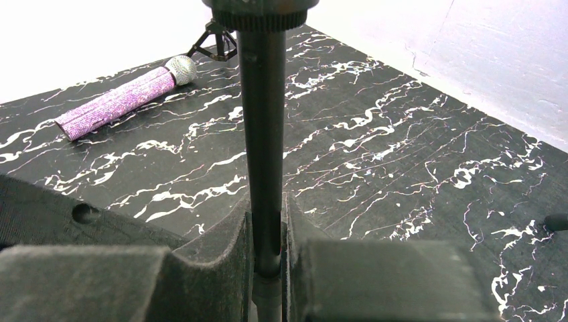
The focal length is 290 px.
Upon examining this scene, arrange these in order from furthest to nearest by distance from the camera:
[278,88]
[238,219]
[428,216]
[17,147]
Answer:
[17,147]
[428,216]
[238,219]
[278,88]

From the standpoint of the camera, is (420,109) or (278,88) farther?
(420,109)

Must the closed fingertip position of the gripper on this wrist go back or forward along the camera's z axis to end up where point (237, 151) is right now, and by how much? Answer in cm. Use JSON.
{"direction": "forward", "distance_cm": 26.9}

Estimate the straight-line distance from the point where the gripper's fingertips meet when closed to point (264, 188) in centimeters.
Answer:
5.2

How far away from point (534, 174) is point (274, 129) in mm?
473

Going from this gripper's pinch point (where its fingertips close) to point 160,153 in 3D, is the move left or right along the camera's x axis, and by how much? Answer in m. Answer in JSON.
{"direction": "left", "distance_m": 0.168}

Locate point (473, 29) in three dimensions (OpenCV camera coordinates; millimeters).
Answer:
(320, -227, 488)

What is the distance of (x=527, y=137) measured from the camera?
0.46 m

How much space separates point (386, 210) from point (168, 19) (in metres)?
0.56

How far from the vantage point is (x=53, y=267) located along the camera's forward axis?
32mm

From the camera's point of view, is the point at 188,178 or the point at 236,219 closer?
the point at 236,219

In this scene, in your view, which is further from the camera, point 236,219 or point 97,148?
point 97,148

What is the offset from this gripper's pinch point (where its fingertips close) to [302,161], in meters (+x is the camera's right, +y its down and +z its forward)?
(0.033, -0.021, 0.257)

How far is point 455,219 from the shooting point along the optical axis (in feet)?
1.13

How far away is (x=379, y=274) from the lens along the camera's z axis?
0.105ft

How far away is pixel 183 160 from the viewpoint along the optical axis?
0.40 metres

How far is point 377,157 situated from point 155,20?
50.8cm

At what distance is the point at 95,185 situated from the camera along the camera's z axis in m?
0.37

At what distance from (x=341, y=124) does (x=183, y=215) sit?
275 millimetres

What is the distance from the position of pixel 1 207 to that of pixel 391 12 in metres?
0.67

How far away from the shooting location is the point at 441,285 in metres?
0.03

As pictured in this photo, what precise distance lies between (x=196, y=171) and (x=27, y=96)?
14.70 inches

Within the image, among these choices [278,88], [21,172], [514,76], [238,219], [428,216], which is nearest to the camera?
[278,88]

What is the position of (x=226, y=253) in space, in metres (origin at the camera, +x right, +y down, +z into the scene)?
(-0.014, 0.022, 0.071)

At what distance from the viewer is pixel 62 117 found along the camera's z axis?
411 mm

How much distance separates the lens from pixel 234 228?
0.307 feet

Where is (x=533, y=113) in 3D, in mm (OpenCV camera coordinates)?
(401, -81, 463)
